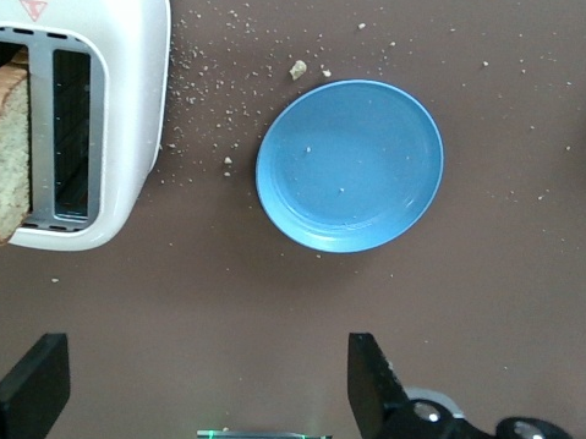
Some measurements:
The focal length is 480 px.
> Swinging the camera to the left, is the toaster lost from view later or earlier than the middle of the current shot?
later
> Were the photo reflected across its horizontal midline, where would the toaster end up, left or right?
left
